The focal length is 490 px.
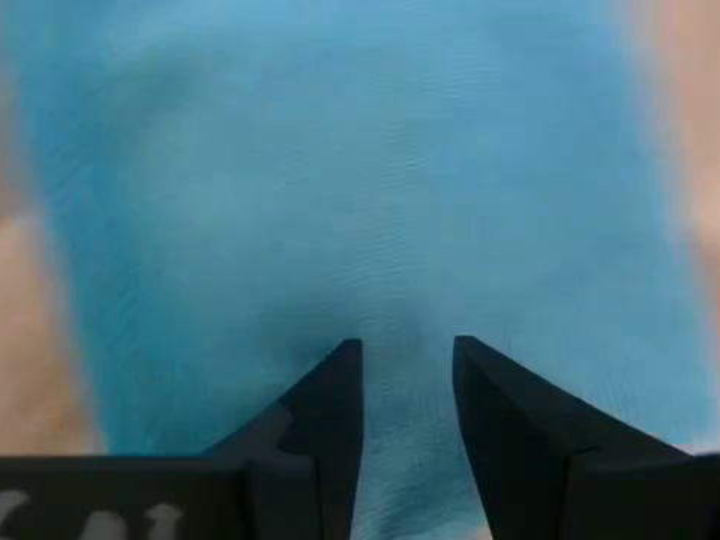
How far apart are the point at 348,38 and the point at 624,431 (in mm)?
109

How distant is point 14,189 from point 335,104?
7.5cm

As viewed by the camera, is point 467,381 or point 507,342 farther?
point 507,342

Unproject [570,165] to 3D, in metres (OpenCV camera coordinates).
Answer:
(0.061, -0.030, 0.139)

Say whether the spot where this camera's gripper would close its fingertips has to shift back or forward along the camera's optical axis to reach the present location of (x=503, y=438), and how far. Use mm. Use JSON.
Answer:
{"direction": "back", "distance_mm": 32}

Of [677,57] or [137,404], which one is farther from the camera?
[677,57]

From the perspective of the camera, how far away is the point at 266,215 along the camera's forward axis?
0.382 ft

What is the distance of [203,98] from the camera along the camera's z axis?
115 mm

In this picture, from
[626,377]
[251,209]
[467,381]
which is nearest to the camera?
[467,381]

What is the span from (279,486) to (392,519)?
88mm

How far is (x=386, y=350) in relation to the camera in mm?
121

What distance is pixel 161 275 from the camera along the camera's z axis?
0.11 meters

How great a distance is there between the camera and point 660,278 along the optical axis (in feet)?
0.47

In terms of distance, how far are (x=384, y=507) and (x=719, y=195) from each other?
143 millimetres

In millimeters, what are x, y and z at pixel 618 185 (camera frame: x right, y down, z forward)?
(77, -25, 143)

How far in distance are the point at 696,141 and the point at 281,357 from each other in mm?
148

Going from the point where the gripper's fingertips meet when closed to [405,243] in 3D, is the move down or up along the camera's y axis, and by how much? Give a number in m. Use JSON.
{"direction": "up", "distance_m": 0.027}

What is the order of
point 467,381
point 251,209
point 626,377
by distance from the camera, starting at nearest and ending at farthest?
point 467,381 < point 251,209 < point 626,377

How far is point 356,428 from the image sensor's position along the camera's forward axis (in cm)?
8.4

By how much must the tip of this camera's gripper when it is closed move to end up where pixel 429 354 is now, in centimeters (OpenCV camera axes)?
(0.7, 0.1, 1.4)

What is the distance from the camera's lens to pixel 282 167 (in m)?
0.12

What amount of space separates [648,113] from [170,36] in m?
0.14

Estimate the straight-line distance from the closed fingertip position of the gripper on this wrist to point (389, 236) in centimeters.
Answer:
3.2

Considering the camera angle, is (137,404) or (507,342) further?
(507,342)

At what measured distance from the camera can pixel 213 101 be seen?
116mm

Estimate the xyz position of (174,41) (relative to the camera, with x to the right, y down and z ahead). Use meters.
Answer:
(-0.044, -0.054, 0.114)

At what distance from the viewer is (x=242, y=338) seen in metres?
0.11
